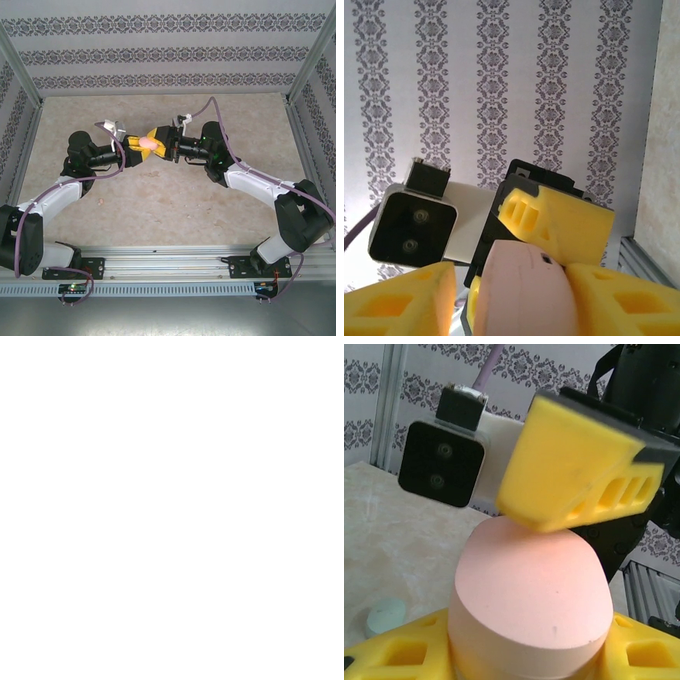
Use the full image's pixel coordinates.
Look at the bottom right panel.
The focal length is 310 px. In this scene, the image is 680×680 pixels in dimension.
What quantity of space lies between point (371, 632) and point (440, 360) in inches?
24.36

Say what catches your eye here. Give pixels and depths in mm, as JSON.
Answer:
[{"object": "case", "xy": [528, 598], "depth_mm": 66}]

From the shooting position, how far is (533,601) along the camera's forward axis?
0.065 m

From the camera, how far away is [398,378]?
75.7cm

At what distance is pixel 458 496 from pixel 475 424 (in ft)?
0.126

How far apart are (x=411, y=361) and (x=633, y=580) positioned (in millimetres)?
744

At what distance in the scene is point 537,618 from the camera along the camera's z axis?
6.2 cm

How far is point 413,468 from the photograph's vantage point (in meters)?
0.160

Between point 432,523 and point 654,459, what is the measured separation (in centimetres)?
58.6

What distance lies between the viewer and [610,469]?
0.249 ft

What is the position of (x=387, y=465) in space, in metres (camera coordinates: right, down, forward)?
(-0.343, -0.127, 0.854)

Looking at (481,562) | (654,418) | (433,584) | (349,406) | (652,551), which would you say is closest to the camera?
(481,562)

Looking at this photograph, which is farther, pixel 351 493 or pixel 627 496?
pixel 351 493

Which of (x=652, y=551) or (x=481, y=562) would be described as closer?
(x=481, y=562)

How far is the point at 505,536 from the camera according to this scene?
0.281 feet

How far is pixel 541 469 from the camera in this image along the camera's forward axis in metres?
0.076

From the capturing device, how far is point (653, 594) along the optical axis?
665 millimetres

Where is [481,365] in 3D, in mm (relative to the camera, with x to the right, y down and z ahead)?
(-70, -338, 705)
